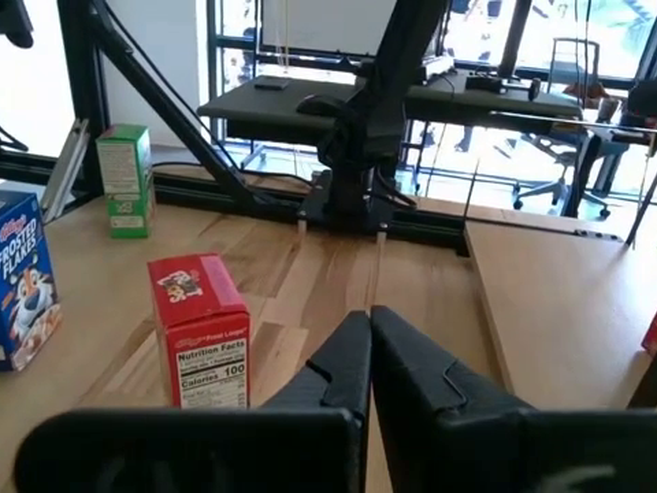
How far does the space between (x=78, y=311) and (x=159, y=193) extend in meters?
0.272

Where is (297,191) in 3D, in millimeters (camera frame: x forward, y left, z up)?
(722, 50, 90)

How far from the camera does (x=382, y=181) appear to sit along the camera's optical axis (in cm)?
63.5

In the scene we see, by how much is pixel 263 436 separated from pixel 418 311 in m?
0.431

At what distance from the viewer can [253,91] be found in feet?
3.701

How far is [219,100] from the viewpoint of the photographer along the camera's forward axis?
100.1cm

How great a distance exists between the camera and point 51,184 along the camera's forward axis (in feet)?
1.879

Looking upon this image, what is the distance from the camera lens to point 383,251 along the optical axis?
1.852ft

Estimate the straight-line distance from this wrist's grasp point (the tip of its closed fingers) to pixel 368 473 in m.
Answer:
0.217

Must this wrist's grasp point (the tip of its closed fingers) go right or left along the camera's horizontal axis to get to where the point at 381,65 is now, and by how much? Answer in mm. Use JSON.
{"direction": "right", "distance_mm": 47}

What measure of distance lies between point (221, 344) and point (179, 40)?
374.9cm

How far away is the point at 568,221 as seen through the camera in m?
0.653

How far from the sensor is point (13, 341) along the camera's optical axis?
1.048ft

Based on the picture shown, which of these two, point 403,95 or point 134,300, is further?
point 403,95

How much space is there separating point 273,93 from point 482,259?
2.665ft

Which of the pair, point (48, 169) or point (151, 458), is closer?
point (151, 458)

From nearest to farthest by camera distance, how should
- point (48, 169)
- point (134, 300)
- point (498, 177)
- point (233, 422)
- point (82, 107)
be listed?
point (233, 422) < point (134, 300) < point (82, 107) < point (48, 169) < point (498, 177)

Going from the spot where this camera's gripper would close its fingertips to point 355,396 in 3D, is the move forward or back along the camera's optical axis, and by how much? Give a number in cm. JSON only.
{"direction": "back", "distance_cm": 4.7}

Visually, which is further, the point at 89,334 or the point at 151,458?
the point at 89,334

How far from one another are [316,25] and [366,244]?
3.143 metres

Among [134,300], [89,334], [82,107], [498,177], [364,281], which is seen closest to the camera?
[89,334]

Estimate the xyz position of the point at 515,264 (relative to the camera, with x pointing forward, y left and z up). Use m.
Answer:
(0.471, -0.199, -0.020)

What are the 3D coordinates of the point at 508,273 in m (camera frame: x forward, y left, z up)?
(0.451, -0.184, -0.027)

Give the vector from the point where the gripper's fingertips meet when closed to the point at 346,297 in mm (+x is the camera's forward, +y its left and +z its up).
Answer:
(355, -9, -35)

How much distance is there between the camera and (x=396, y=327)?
90 millimetres

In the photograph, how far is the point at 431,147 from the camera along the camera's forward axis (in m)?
3.484

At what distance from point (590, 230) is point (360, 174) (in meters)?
0.327
